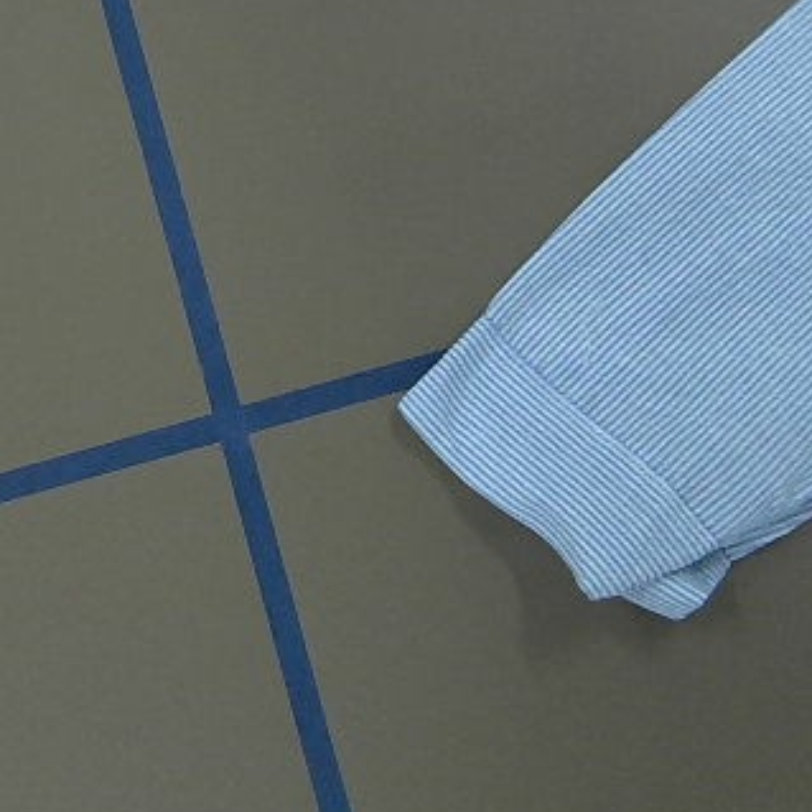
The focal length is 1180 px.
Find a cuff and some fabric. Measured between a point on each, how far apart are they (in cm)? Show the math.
Cuff: pixel (495, 421), depth ~ 39.8 cm
Fabric: pixel (808, 281), depth ~ 40.6 cm
Offset across the image ~ 11.9 cm
Depth offset = 40.6 - 39.8 = 0.8 cm
Straight-line distance = sqrt(offset across the image**2 + depth offset**2) = sqrt(11.9**2 + 0.8**2) = 11.9 cm
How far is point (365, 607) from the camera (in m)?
0.396
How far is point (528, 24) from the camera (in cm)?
42.6
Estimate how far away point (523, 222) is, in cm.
41.4
